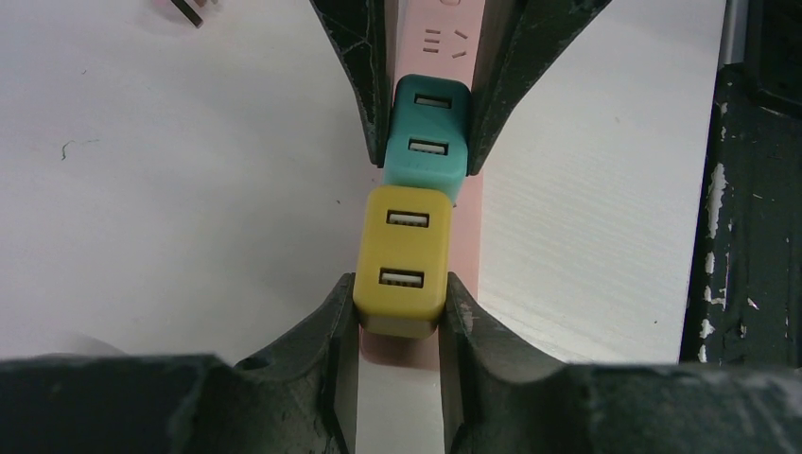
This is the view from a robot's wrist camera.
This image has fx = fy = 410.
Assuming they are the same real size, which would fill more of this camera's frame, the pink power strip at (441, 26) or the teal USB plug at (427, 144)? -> the teal USB plug
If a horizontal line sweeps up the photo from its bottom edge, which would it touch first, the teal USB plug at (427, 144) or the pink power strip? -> the teal USB plug
